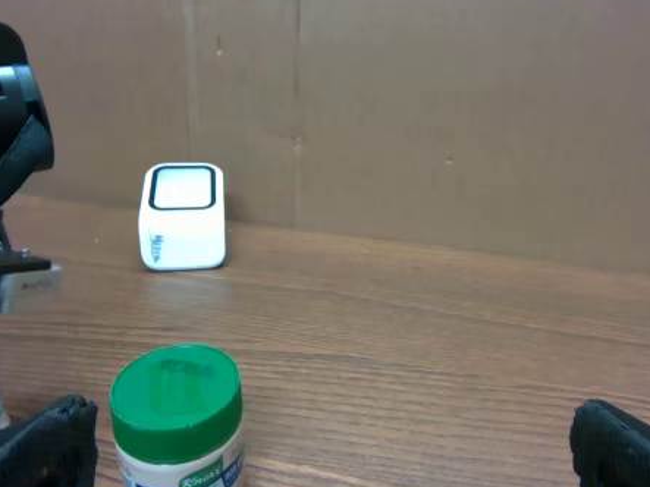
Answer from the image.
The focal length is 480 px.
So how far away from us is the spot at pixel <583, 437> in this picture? Around 3.5 inches.
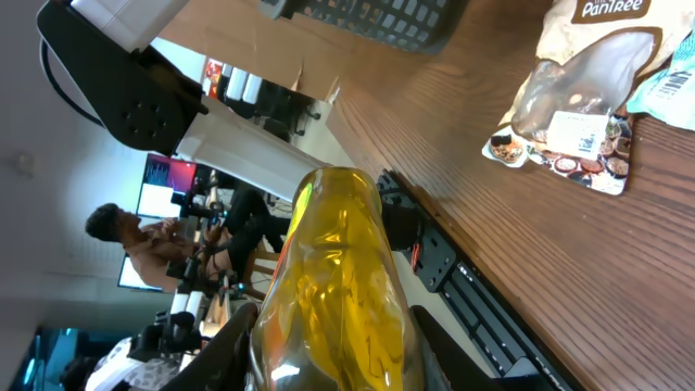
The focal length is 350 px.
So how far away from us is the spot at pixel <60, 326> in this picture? Around 143.2 inches.
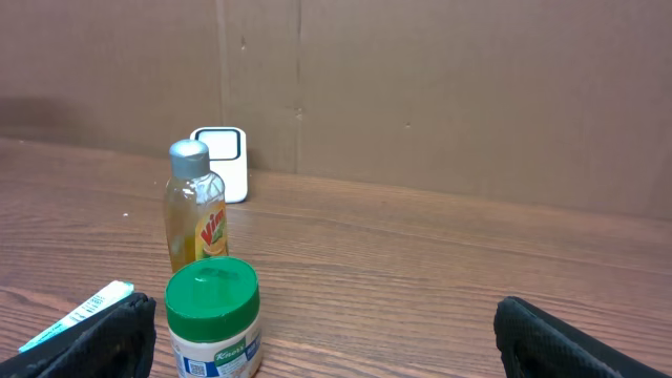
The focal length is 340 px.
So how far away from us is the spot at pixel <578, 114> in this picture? Around 20.4 inches.
